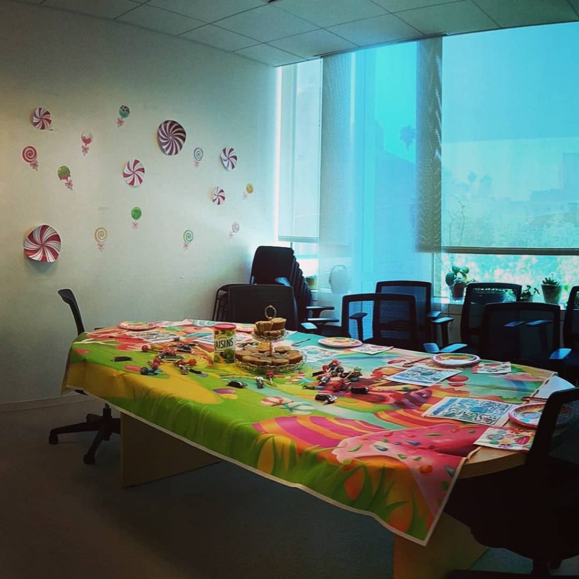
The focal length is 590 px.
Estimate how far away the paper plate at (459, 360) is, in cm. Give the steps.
Edge pixels: (432, 360), (480, 360)
Physical size: about 21.7 cm
Size in pixels = 480 - 432 = 48 px
Distance from the camera = focal length * physical size / size in pixels = 590 * 21.7 / 48 = 266.7 cm
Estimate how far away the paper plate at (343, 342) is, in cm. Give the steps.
Edge pixels: (318, 342), (362, 342)
Physical size: about 23.6 cm
Size in pixels = 362 - 318 = 44 px
Distance from the camera = focal length * physical size / size in pixels = 590 * 23.6 / 44 = 316.5 cm
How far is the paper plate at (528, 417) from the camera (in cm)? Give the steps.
Edge pixels: (508, 415), (541, 415)
Physical size: about 10.5 cm
Size in pixels = 541 - 508 = 33 px
Distance from the camera = focal length * physical size / size in pixels = 590 * 10.5 / 33 = 187.7 cm
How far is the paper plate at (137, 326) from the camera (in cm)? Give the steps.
Edge pixels: (117, 325), (157, 327)
Physical size: about 24.0 cm
Size in pixels = sqrt((157 - 117)^2 + (327 - 325)^2) = 40 px
Distance from the camera = focal length * physical size / size in pixels = 590 * 24.0 / 40 = 354.0 cm
